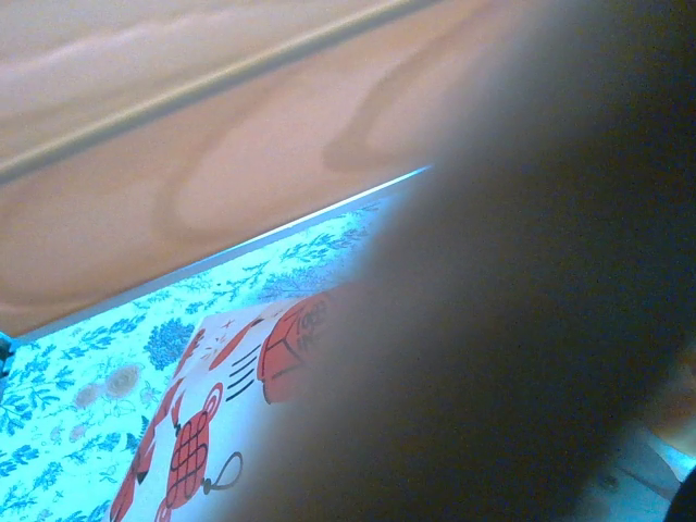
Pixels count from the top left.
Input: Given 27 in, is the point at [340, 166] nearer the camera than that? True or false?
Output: true
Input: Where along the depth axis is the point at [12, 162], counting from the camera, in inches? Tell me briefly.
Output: The point at [12, 162] appears at a camera distance of 16.3 in.
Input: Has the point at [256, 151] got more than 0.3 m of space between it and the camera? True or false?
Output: true
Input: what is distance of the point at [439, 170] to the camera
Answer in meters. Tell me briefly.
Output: The z-distance from the camera to the point at [439, 170] is 0.508 m.
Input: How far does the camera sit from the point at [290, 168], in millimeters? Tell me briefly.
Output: The distance between the lens and the point at [290, 168] is 511 mm.
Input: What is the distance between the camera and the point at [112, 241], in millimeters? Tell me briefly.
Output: The point at [112, 241] has a depth from the camera of 507 mm.
